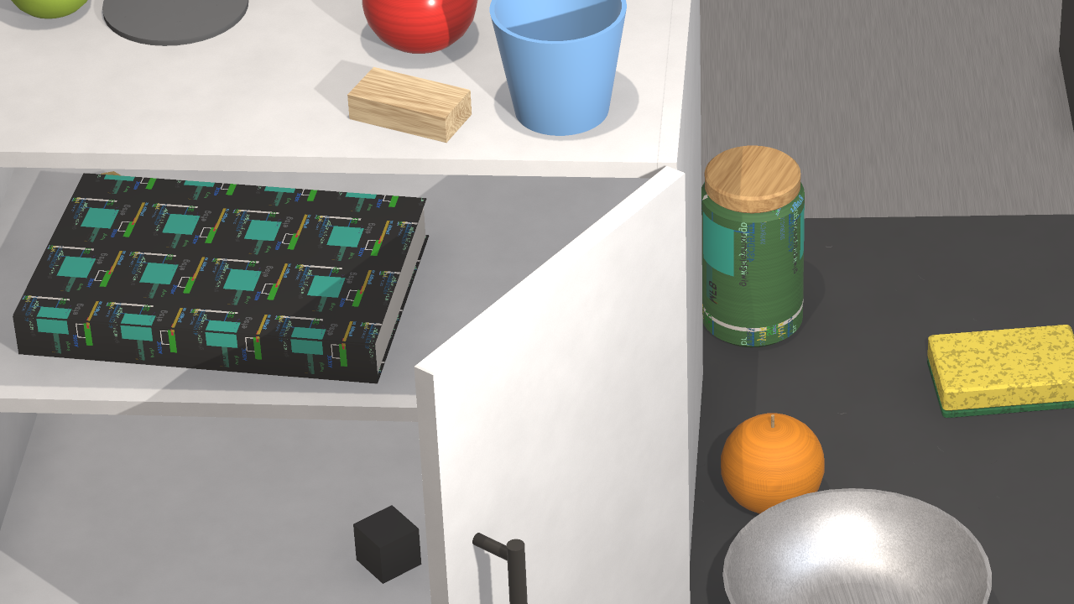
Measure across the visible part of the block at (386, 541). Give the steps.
Physical span ≈ 4.6 cm
Opposite edges: (372, 514), (402, 573)
Span in the image = sqrt((402 - 372)^2 + (573 - 514)^2) = 66 px
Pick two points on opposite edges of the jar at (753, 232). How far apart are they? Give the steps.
Physical span ≈ 15.4 cm
Opposite edges: (753, 146), (753, 346)
Span in the image = 346 - 146 = 200 px
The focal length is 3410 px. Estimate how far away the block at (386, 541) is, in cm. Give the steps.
Distance = focal length * physical span / span in the image = 3410 * 4.6 / 66 = 237.7 cm
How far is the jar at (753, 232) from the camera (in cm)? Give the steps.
Distance = focal length * physical span / span in the image = 3410 * 15.4 / 200 = 262.6 cm
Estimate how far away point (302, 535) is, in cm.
242.6
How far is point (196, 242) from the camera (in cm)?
232.4
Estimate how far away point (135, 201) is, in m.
2.366
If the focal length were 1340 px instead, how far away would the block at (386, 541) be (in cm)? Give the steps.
Distance = focal length * physical span / span in the image = 1340 * 4.6 / 66 = 93.4 cm
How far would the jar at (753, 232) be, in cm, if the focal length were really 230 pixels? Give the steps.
Distance = focal length * physical span / span in the image = 230 * 15.4 / 200 = 17.7 cm
